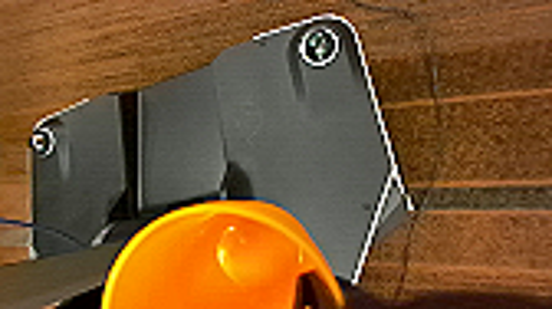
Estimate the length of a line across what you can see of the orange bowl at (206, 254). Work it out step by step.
Real size ≈ 7.2 cm
Edges: (119, 254), (320, 254)
Size in the image = 320 − 119 = 201 px
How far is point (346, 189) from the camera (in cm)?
39.7
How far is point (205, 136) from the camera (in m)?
0.509
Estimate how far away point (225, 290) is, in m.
0.149
